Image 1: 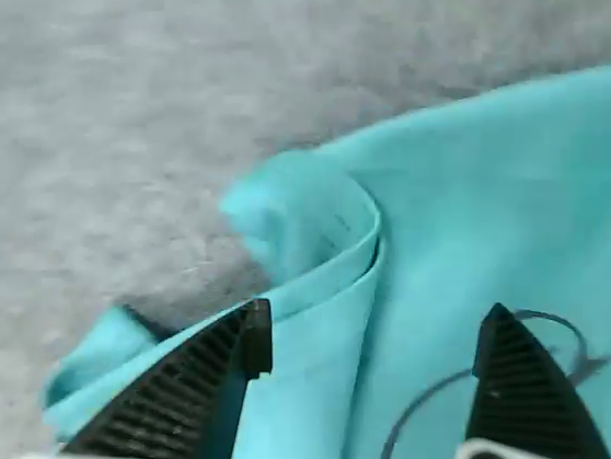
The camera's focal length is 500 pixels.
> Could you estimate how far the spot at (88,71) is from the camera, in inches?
approx. 5.8 inches
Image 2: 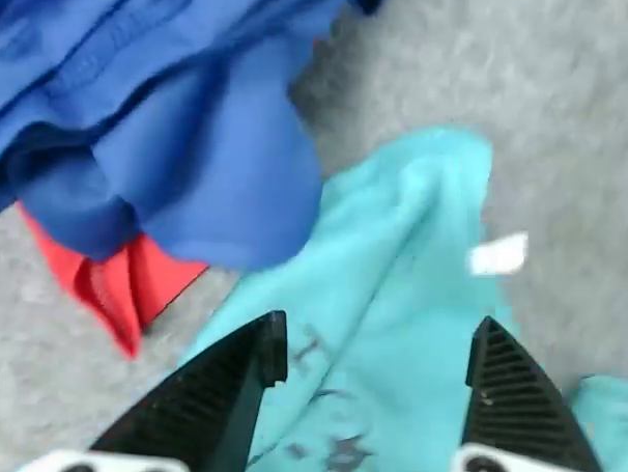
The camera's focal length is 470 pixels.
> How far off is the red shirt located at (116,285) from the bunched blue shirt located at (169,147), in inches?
approx. 2.9 inches
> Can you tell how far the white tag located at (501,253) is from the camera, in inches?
approx. 7.9 inches
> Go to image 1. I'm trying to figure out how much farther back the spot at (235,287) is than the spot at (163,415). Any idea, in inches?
approx. 3.1 inches
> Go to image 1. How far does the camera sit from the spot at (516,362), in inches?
approx. 4.0 inches
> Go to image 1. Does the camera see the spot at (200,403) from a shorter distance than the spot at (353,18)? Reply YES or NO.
YES
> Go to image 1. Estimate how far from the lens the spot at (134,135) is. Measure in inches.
approx. 6.0 inches
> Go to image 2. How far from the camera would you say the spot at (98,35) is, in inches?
approx. 4.9 inches
